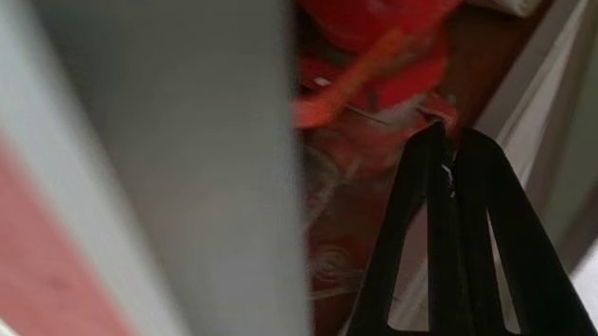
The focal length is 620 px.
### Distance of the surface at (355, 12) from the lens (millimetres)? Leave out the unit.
321

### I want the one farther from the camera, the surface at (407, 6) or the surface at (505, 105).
surface at (505, 105)

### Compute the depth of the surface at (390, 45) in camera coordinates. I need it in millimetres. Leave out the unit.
331

